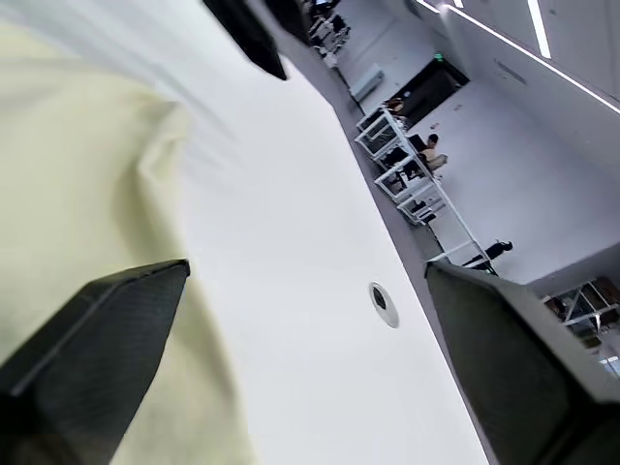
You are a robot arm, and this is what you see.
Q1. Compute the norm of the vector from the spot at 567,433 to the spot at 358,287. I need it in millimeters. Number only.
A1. 288

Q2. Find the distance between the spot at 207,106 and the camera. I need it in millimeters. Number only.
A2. 301

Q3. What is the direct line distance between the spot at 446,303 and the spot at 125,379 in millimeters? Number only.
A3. 86

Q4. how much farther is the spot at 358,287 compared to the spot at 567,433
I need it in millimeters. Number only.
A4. 288

